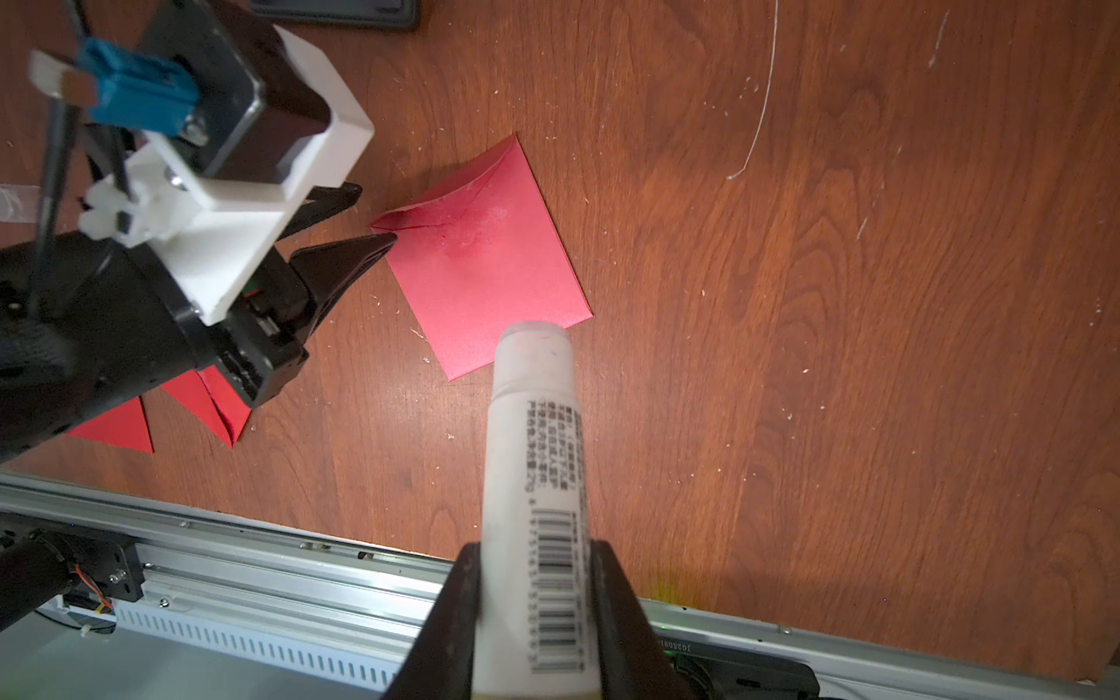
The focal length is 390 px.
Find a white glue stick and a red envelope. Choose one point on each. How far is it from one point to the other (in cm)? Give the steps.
White glue stick: at (534, 633), depth: about 6.5 cm
Red envelope: at (480, 266), depth: about 24.1 cm
Gap in the image plane: about 9.7 cm
Depth gap = 24.1 - 6.5 = 17.6 cm
Distance = sqrt(gap in the image plane^2 + depth gap^2) = sqrt(9.7^2 + 17.6^2) = 20.1 cm
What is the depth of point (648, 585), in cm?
27.6
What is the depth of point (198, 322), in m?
0.155
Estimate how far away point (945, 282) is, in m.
0.197
